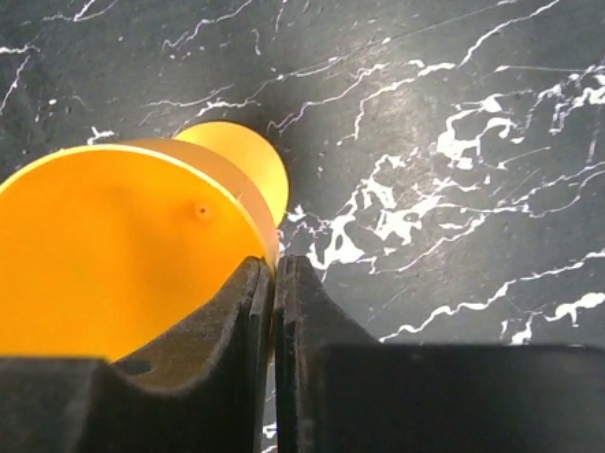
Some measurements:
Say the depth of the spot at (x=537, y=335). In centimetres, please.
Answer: Depth: 31.6 cm.
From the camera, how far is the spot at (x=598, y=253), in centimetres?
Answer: Approximately 30.3 cm.
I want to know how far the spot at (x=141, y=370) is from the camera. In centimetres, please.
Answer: That's 7.2 cm.
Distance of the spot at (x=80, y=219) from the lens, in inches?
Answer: Looks like 6.6 in.
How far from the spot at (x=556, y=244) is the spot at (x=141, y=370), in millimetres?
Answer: My estimate is 284 mm.
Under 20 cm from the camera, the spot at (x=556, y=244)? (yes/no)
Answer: no
